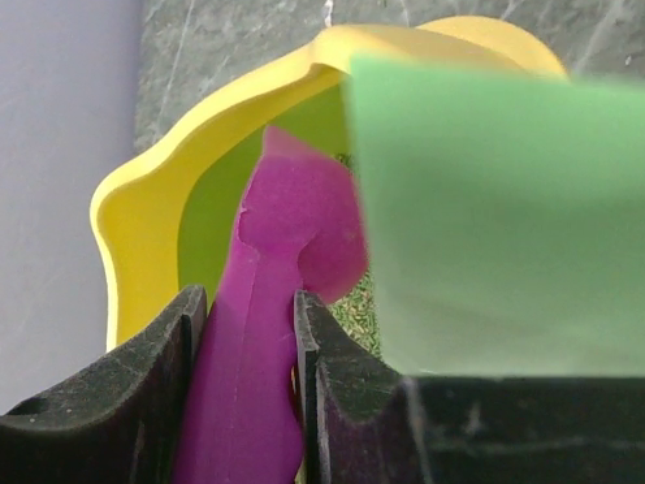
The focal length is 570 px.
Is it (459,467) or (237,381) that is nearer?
(459,467)

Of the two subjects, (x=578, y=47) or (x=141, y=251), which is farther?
(x=141, y=251)

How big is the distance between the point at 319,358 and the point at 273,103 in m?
0.19

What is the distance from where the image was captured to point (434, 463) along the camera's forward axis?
36 millimetres

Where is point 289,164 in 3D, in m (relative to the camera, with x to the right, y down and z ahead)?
(-0.012, -0.027, 0.196)

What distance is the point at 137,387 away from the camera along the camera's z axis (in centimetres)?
8.5

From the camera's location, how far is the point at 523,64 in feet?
0.73

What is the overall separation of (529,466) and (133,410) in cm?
6.3

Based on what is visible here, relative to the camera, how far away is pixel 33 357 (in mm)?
539

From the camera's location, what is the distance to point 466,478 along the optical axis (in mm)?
36

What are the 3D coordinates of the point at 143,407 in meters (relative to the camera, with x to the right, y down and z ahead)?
(-0.028, 0.026, 0.087)

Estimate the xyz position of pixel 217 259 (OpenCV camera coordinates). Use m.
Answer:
(-0.074, 0.012, 0.392)

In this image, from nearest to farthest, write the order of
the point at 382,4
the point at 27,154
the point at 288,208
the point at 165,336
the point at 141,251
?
the point at 165,336, the point at 288,208, the point at 141,251, the point at 382,4, the point at 27,154

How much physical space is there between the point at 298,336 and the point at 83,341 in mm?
525

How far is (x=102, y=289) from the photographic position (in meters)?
0.59

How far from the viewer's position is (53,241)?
1.824ft

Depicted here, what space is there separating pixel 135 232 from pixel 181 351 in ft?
0.77

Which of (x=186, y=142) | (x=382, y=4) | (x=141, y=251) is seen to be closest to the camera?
(x=186, y=142)

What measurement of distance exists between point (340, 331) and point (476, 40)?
16.6 centimetres

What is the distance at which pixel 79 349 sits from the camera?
22.59 inches

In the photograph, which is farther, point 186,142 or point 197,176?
point 197,176

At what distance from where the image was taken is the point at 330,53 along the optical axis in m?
0.20

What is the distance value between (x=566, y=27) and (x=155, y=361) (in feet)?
0.96
